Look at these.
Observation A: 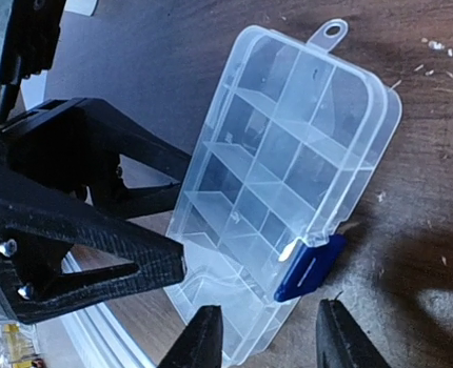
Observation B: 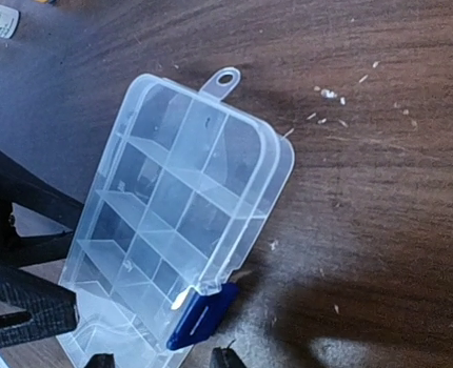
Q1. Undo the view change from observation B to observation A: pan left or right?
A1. right

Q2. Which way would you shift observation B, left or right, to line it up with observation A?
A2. right

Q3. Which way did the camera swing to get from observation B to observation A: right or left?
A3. left

